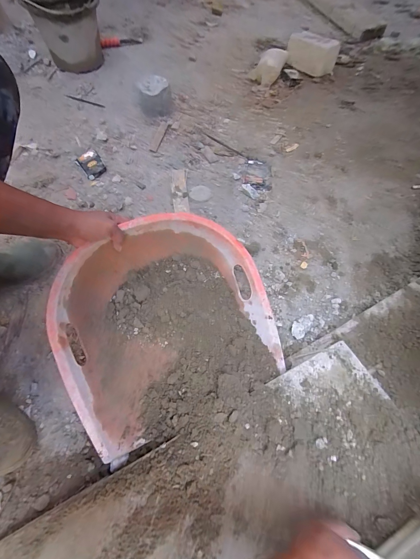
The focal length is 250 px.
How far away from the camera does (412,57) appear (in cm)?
131.1

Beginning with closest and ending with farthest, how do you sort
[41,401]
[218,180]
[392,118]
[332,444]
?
1. [332,444]
2. [41,401]
3. [218,180]
4. [392,118]

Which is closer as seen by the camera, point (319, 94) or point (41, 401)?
point (41, 401)

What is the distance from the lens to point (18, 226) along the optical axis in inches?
15.99

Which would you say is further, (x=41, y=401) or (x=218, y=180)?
(x=218, y=180)

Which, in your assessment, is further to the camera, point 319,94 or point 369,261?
point 319,94

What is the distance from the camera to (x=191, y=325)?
1.887 ft

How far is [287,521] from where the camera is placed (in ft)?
1.319

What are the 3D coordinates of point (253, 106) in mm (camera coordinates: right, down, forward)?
(175, -704, 1025)

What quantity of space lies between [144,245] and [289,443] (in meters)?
0.514

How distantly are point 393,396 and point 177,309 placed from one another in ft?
1.562

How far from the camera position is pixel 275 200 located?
78.2 centimetres

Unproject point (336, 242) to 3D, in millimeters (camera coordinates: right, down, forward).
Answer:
(358, -105, 716)

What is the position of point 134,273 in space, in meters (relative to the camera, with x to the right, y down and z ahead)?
(-0.182, -0.014, 0.611)

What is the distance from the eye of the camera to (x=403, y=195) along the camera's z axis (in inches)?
32.47

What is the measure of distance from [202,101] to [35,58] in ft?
2.644

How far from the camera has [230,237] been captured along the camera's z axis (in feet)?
1.886

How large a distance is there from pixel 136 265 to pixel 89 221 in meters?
0.180

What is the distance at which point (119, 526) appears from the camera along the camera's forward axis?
401 mm

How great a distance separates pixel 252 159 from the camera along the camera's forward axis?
853 millimetres

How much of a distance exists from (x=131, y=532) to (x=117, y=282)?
0.453 meters

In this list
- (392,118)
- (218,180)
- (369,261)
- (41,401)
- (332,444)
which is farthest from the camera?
(392,118)

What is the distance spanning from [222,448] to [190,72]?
1405mm
